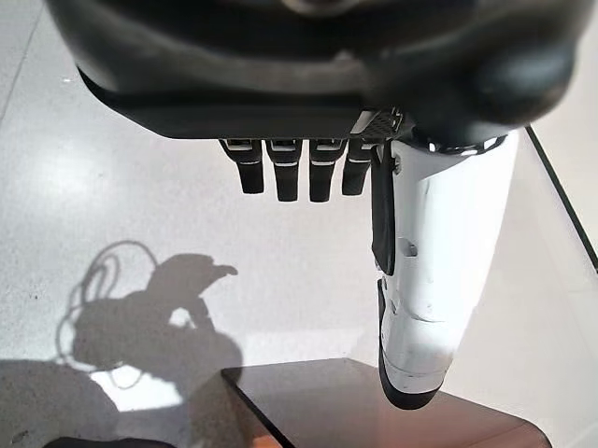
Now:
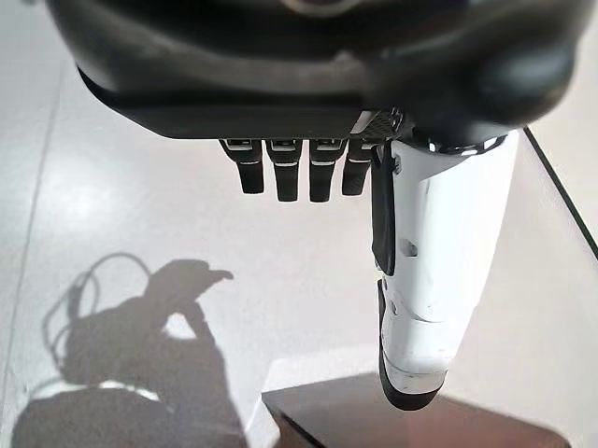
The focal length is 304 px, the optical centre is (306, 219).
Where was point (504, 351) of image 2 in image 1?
[484, 352]
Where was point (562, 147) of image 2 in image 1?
[559, 149]
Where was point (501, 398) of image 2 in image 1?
[478, 400]
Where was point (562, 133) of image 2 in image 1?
[560, 134]
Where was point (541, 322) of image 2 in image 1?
[526, 325]
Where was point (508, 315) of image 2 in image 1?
[491, 315]
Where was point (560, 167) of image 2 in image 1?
[555, 169]
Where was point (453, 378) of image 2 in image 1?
hidden
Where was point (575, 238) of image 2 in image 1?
[566, 243]
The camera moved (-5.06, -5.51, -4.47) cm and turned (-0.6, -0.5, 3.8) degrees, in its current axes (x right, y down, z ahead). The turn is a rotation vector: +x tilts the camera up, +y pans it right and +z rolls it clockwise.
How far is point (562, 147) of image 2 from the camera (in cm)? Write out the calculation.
In image 1: (559, 149)
Lens distortion: small
Corrected for the turn = (559, 149) rotated by (0.6, 0.5, -3.8) degrees = (559, 128)
Shift in y = 128 - 147 = -19 px
Pixels from centre = 128 - 219 = -91 px
Depth = (focal length * move down - pixels from centre * move ahead) / shift = (304 * (-5.51) - (-91) * (-4.47)) / (-19) = (-1675.04 - 406.77) / (-19) = -2081.81 / (-19) = 109.6 cm
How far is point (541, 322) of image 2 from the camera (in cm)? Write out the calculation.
In image 1: (526, 325)
Lens distortion: small
Corrected for the turn = (526, 325) rotated by (0.6, 0.5, -3.8) degrees = (536, 307)
Shift in y = 307 - 322 = -15 px
Pixels from centre = 307 - 219 = 88 px
Depth = (focal length * move down - pixels from centre * move ahead) / shift = (304 * (-5.51) - 88 * (-4.47)) / (-15) = (-1675.04 - (-393.36)) / (-15) = -1281.68 / (-15) = 85.4 cm
